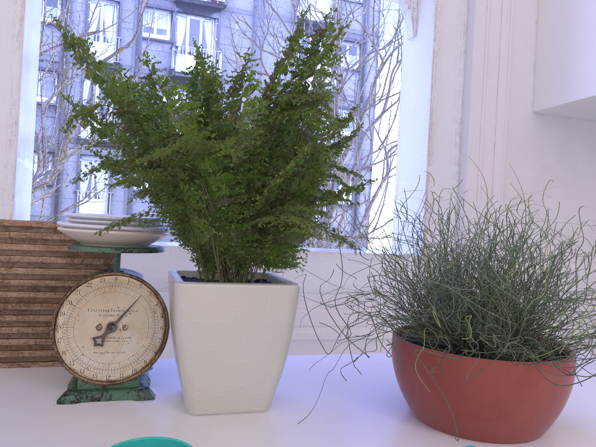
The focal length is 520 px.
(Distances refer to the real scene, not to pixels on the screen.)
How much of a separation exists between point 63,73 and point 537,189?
7.24 feet

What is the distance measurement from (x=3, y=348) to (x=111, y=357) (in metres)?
0.24

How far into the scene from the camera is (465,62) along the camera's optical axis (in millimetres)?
1466

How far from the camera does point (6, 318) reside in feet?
2.69

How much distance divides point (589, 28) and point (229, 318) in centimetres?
123

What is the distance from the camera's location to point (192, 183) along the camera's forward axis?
0.64m

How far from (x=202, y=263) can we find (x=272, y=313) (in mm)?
113

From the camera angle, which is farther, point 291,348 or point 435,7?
point 435,7

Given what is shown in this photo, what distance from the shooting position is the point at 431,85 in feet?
4.72

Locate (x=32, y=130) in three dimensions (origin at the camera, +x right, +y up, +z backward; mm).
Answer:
(-657, 229, -1276)

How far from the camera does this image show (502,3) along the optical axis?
145 cm

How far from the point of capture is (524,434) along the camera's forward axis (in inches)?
24.4

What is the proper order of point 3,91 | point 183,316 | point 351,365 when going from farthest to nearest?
point 3,91
point 351,365
point 183,316

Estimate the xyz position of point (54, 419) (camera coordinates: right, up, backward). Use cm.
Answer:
(-30, -24, -63)

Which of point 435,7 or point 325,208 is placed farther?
point 325,208

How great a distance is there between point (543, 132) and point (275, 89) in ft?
3.77

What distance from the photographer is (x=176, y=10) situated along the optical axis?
14.6ft

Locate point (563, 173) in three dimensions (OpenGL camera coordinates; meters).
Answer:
(0.79, 0.15, -1.53)

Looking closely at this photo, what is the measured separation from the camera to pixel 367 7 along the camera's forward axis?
497 cm

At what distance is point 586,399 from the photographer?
820 millimetres

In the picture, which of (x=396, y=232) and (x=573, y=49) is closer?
(x=573, y=49)

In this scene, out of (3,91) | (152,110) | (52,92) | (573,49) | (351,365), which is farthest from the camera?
(52,92)

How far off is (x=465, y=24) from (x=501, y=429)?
1203mm
